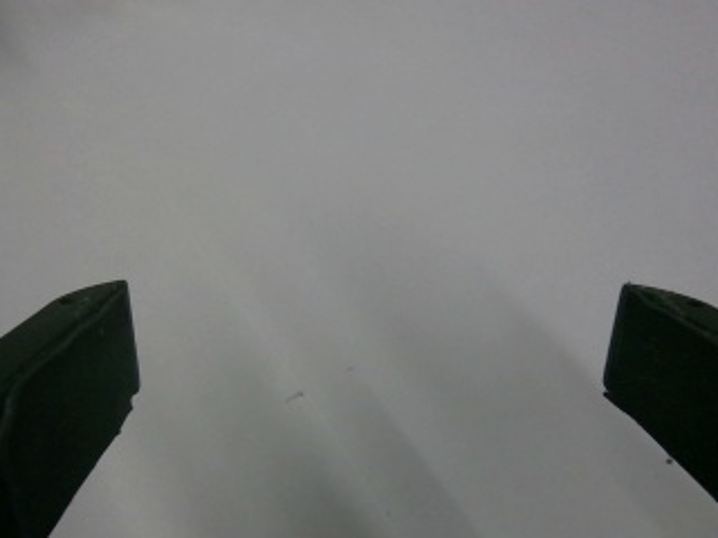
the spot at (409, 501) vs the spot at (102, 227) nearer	the spot at (409, 501)
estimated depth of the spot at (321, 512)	5.2 inches
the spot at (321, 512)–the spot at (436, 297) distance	3.1 inches
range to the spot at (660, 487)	5.6 inches
